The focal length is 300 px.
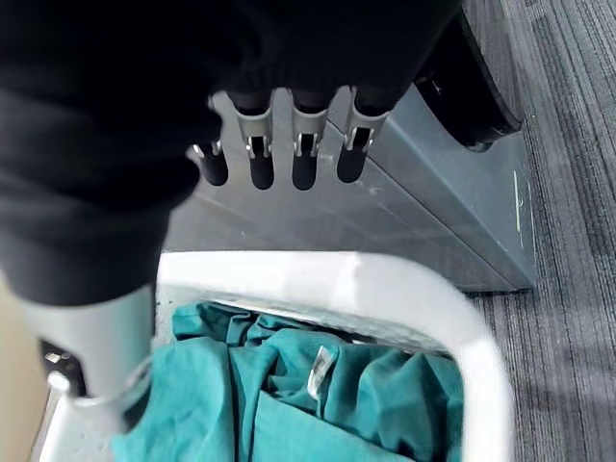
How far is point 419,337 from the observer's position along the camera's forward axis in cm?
12.8

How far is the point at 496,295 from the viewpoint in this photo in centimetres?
44.2

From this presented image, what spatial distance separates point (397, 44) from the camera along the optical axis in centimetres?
6.2

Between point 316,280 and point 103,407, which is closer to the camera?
point 103,407

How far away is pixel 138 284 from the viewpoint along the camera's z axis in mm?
63

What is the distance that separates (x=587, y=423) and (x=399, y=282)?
422 mm

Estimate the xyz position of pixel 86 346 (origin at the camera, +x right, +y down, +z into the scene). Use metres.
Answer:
(-0.044, 0.020, 0.061)

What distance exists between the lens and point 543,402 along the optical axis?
376 mm

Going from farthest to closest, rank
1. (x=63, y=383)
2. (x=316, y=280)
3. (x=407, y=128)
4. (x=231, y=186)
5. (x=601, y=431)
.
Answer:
(x=601, y=431)
(x=231, y=186)
(x=407, y=128)
(x=316, y=280)
(x=63, y=383)

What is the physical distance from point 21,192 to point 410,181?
0.206m

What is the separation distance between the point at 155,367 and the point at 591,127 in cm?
64.5

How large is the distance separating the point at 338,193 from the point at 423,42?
0.171m

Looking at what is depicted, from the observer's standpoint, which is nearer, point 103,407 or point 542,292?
point 103,407

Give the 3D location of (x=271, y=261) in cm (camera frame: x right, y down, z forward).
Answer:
(-1.4, 0.6, 14.3)

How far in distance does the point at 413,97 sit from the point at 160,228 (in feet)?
0.632

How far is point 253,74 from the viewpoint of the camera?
0.203 ft

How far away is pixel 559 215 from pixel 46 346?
1.852 ft

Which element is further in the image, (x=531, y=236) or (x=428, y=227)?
(x=531, y=236)

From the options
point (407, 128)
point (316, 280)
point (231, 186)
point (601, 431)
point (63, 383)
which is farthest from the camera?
point (601, 431)

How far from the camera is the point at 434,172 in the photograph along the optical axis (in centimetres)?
20.2

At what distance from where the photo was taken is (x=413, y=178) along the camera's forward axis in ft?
0.680

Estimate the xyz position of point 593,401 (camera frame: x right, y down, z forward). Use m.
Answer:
(0.341, 0.179, 0.348)

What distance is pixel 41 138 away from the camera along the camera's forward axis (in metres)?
0.044
